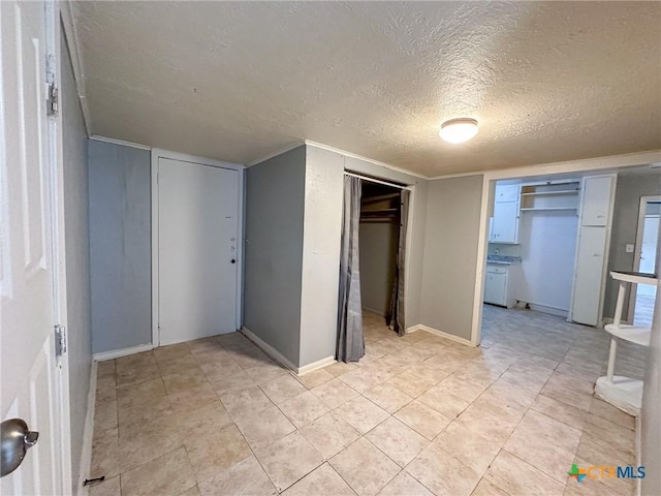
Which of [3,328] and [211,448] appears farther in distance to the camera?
[211,448]

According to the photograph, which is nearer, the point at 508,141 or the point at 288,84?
the point at 288,84

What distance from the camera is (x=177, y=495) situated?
53.0 inches

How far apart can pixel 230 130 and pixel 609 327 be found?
372 cm

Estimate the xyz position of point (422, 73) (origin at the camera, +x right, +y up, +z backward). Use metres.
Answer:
(0.47, 0.89, -1.33)

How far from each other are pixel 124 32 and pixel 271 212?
6.07ft

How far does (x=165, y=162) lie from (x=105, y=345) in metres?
1.98

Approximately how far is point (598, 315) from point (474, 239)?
105 inches

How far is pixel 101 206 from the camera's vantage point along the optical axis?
2541 millimetres

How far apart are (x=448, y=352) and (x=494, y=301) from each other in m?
2.79

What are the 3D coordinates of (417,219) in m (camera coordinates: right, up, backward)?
(1.22, 0.40, -3.66)

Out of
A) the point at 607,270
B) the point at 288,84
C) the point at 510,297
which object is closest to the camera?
the point at 288,84

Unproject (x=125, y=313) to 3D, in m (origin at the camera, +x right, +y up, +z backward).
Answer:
(-2.13, -0.68, -2.71)

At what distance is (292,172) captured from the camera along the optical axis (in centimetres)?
256

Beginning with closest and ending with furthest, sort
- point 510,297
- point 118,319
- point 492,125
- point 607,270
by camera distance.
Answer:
point 492,125
point 118,319
point 607,270
point 510,297

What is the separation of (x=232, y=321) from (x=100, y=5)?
10.4 ft

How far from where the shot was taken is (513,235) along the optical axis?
16.5 feet

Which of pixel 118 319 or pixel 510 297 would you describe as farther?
pixel 510 297

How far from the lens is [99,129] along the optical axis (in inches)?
90.2

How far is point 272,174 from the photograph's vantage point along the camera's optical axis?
2.87 m

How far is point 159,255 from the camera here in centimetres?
291

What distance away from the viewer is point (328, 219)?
2613 millimetres

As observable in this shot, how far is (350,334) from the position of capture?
2.78 meters
